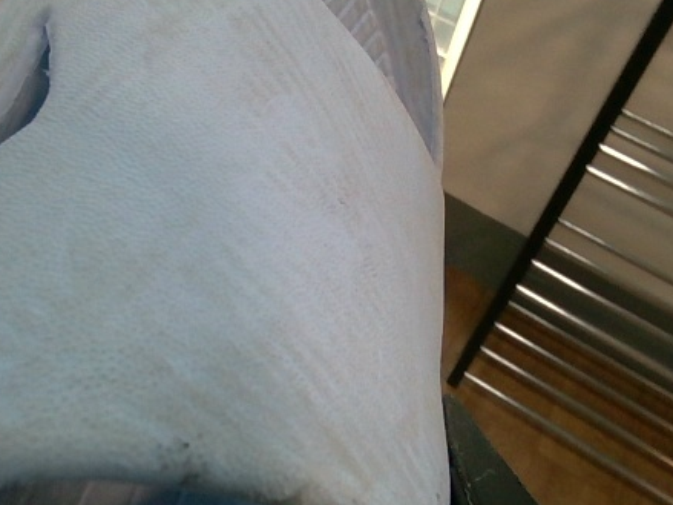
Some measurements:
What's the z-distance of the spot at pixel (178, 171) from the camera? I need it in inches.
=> 2.6 in, roughly.
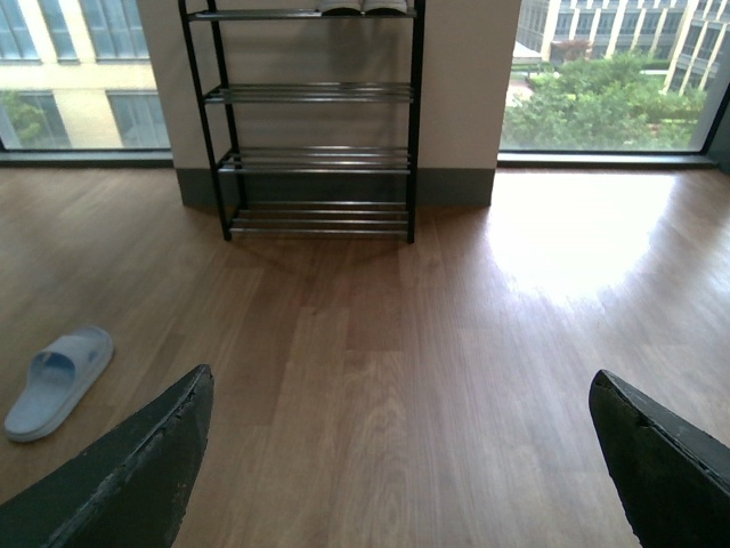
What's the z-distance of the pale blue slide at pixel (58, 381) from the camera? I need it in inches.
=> 30.0 in, roughly.
